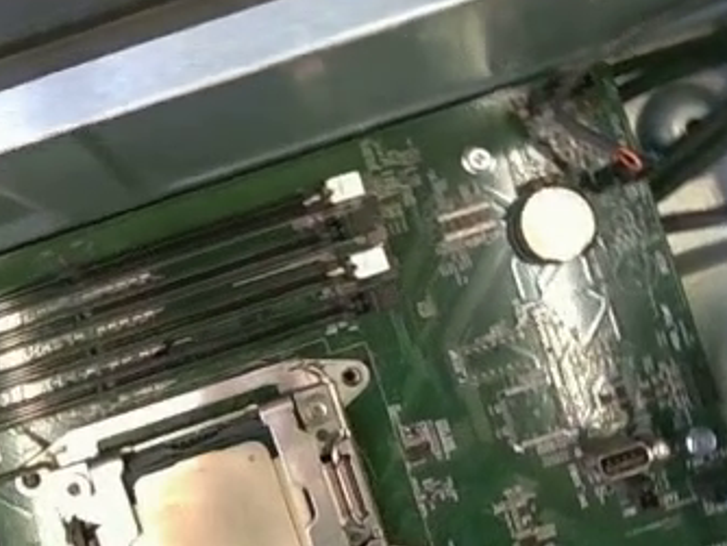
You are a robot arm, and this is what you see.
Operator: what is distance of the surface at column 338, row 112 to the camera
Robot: 0.202 meters
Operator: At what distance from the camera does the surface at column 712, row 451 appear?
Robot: 0.257 meters
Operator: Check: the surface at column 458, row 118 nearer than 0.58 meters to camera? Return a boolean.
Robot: true
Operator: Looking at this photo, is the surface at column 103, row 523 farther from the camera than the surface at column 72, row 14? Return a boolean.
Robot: true
